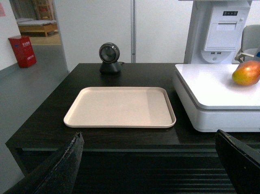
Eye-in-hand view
**Question:** In which direction and by how much should the end effector translate sideways to align with the mango located at (246, 73) in inches?
**Answer:** right by 10.8in

**Question:** If the hand keeps moving straight where it points, how far until the fingertips are level with the mango located at (246, 73) in inches?
**Answer:** approximately 12.2in

